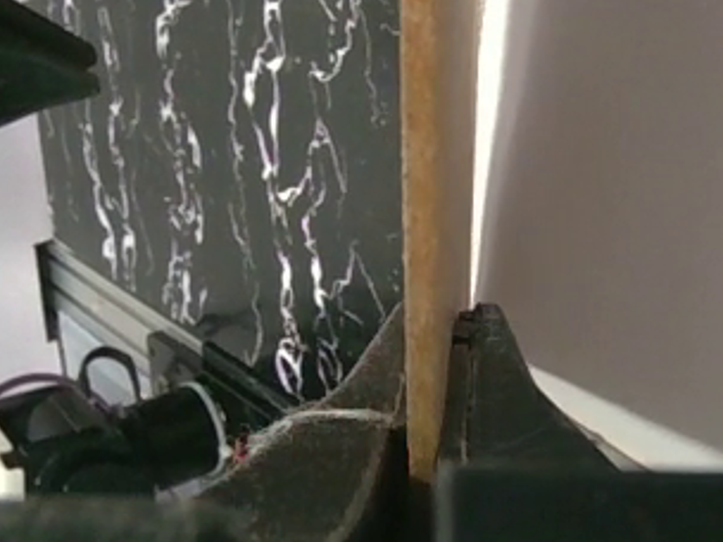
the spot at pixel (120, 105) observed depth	752 mm.
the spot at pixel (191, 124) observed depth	668 mm.
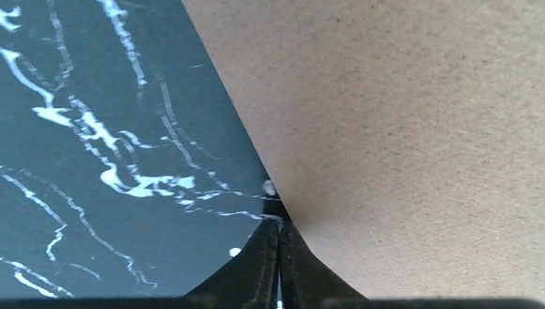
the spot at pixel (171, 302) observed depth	33 mm.
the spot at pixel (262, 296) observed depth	77 mm.
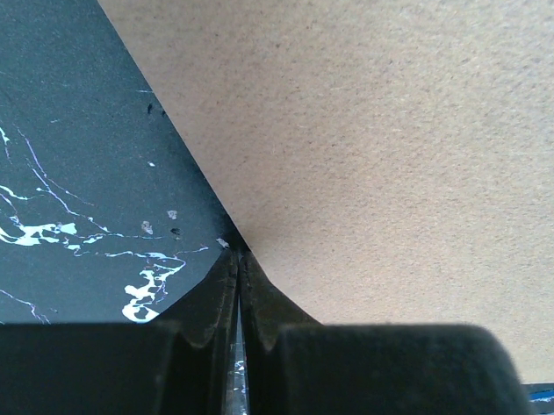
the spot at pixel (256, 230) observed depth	133 mm.
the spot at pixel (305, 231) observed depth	135 mm.
